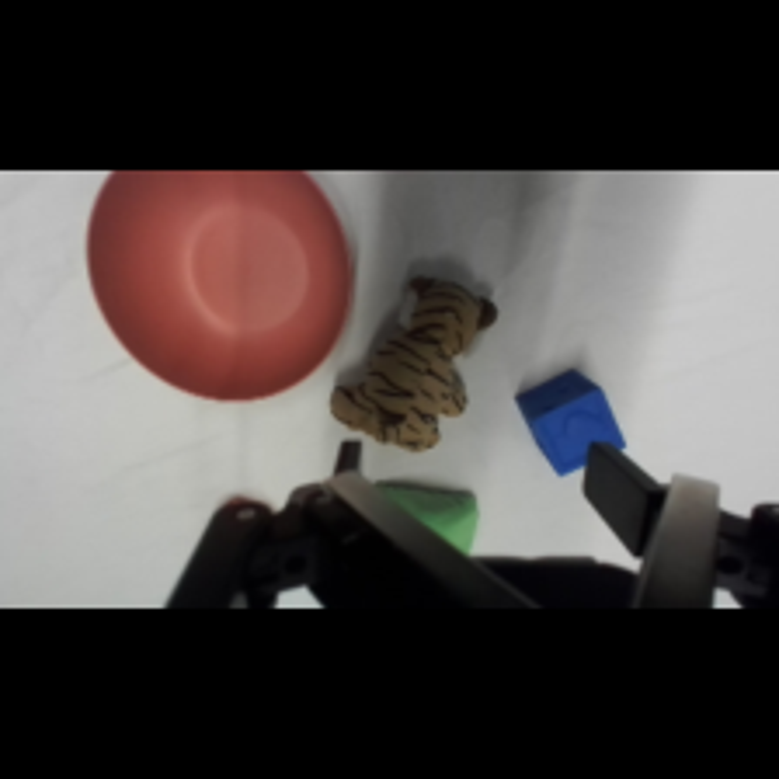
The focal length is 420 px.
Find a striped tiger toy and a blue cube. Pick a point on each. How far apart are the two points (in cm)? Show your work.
Striped tiger toy: at (412, 384), depth ≈ 28.8 cm
Blue cube: at (565, 415), depth ≈ 31.7 cm
Offset in the image plane ≈ 11.9 cm
Depth offset = 31.7 - 28.8 = 2.9 cm
Total distance = √(offset in the image plane² + depth offset²) = √(11.9² + 2.9²) = 12.2 cm
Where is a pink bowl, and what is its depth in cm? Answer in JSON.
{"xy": [224, 286], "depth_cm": 33.4}
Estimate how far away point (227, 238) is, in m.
0.324
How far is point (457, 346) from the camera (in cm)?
29.8
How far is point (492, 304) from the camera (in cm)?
31.5
